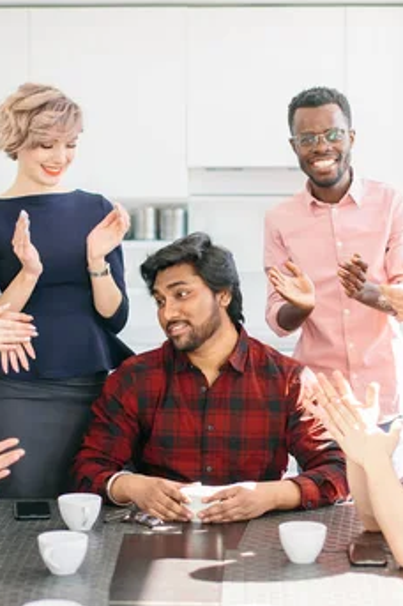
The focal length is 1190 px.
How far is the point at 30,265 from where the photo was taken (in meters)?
2.82

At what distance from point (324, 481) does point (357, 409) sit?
12.2 inches

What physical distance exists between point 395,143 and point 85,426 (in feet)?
8.82

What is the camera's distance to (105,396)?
2.63 metres

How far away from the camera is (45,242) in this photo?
2.92 metres

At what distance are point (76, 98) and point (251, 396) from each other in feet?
9.40

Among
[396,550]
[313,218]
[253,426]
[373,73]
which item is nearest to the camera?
[396,550]

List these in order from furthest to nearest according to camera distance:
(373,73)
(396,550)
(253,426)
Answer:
(373,73) > (253,426) > (396,550)

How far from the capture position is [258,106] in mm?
5170

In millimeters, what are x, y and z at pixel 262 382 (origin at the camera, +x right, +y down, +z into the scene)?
(134, 175, 2626)

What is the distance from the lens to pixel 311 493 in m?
2.33

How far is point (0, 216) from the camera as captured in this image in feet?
9.63

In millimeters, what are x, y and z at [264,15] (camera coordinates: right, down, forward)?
(270, -1238, 5130)

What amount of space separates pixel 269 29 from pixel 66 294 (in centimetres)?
255

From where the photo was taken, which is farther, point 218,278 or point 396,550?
point 218,278

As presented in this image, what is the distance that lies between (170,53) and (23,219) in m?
2.51

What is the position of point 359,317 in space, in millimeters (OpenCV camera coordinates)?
(425, 38, 3207)

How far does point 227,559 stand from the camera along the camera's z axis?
196cm

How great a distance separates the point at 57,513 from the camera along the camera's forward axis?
7.45ft

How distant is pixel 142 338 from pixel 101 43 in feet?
4.33

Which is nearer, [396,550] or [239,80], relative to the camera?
[396,550]

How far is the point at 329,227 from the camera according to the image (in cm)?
320

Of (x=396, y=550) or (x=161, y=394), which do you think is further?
(x=161, y=394)
